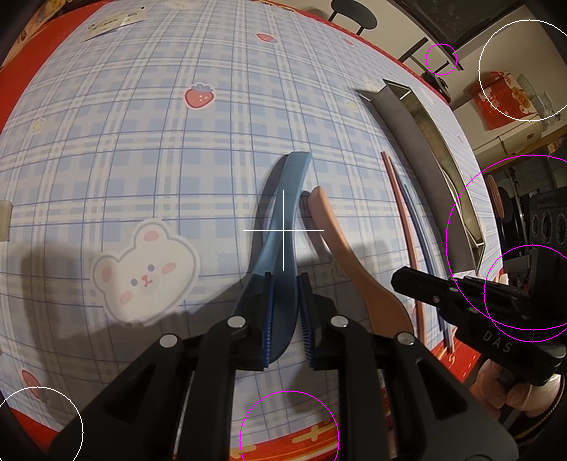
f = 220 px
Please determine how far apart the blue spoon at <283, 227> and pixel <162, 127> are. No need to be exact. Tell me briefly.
Just about 114 mm.
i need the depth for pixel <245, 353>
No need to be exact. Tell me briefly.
It's roughly 68 mm from the lens.
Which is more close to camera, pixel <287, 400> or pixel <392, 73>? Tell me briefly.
Closer: pixel <287, 400>
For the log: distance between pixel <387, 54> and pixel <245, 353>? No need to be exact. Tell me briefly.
It's about 690 mm.
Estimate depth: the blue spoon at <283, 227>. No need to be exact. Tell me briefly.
135 mm from the camera.
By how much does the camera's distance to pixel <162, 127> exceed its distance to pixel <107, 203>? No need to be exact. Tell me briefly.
By about 26 mm.
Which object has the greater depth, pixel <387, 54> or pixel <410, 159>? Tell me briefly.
It would be pixel <387, 54>.
